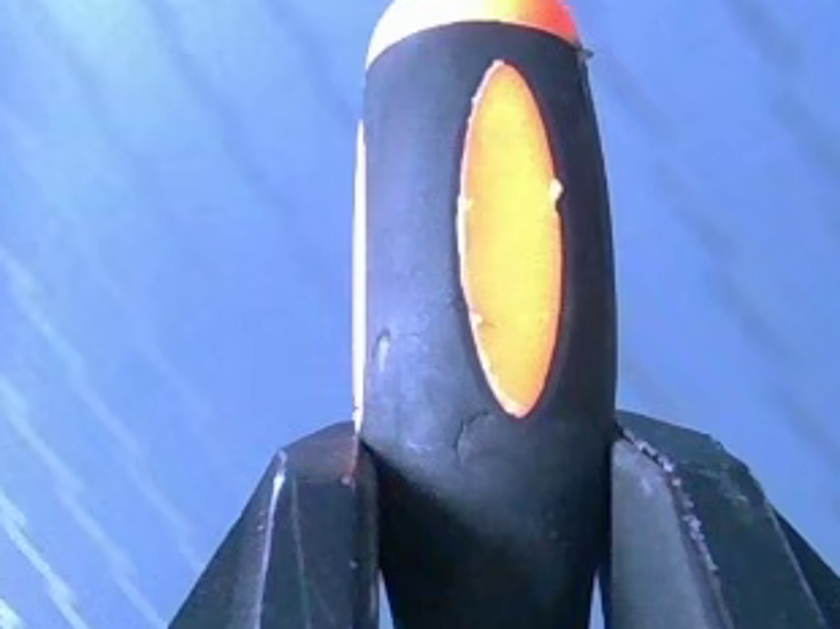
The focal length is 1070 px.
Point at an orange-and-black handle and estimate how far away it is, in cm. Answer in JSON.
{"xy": [483, 223], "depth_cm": 9.3}
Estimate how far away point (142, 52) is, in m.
0.24
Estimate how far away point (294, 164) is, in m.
0.24
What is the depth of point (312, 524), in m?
0.08
